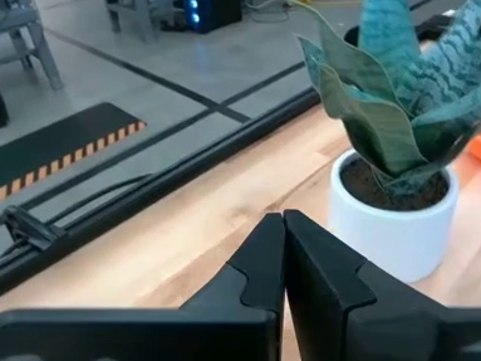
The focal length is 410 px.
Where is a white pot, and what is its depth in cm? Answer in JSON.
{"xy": [398, 239], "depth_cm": 29.8}
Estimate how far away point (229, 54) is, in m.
2.952
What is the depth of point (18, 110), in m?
2.507
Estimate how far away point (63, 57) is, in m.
3.232
